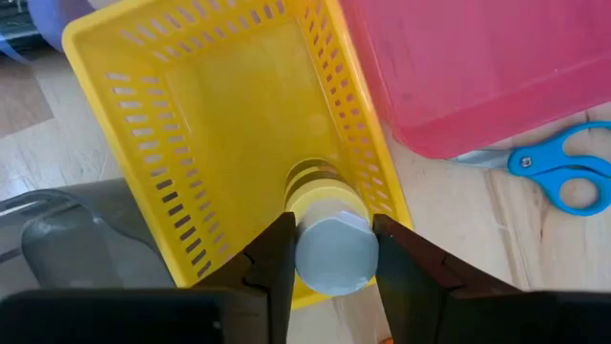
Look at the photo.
Question: Depth to the slotted yellow tray seen at [182, 115], please.
Answer: 0.188 m.

Question: Does point [591, 32] appear closer to the camera than point [75, 232] in this picture? (yes/no)
Answer: yes

Question: Does the red tray seen at [477, 67] fall at a range of less than 0.13 m from the camera? (yes/no)
Answer: no

Question: How far away from the viewer does point [493, 210] sit?
Answer: 0.195 m, roughly.

Question: which is nearer, point [429, 90] or point [573, 107]
Answer: Point [573, 107], I think.

